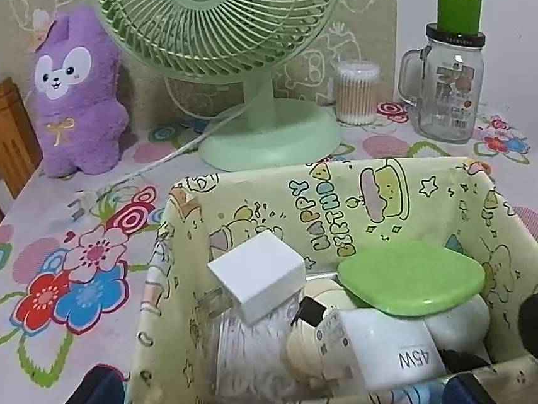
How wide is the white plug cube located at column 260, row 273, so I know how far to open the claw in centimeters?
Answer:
4.5
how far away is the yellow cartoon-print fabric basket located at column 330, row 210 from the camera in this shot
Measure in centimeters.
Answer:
24.5
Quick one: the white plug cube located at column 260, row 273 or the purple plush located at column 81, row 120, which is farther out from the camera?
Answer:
purple plush
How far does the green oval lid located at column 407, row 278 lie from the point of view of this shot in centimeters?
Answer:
20.7
